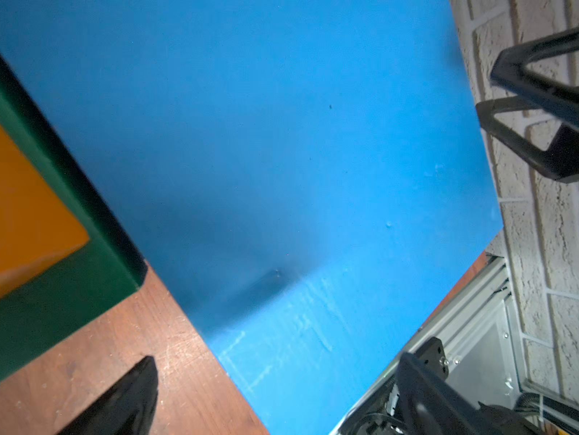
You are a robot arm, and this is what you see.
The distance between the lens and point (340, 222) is fourteen centimetres.
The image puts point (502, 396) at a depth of forty-nine centimetres.
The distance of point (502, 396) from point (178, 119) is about seventy-one centimetres.
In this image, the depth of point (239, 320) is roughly eleven centimetres.
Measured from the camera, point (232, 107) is eleven centimetres away.
